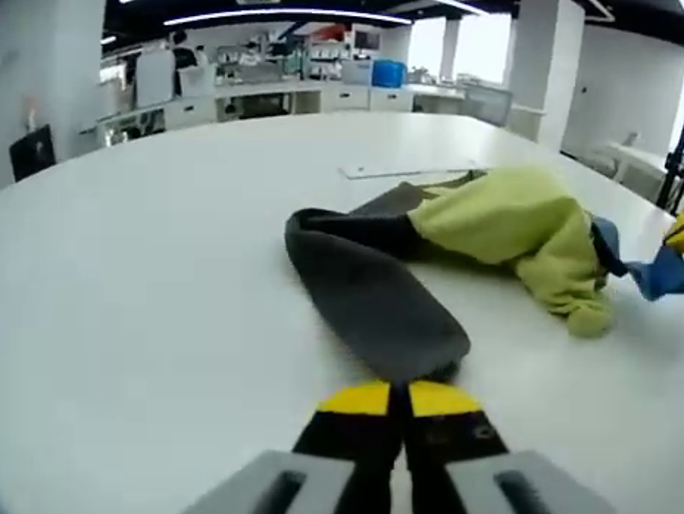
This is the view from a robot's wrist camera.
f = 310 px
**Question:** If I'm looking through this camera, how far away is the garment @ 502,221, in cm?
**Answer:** 23.1 centimeters

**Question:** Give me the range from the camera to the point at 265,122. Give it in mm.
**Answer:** 844 millimeters

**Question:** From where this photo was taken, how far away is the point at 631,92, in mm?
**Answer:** 2624 millimeters

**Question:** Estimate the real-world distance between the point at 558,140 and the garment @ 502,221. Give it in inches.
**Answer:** 192.4 inches

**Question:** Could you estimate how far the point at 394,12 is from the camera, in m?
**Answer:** 5.636 meters

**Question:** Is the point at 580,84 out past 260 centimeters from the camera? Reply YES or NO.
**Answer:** YES

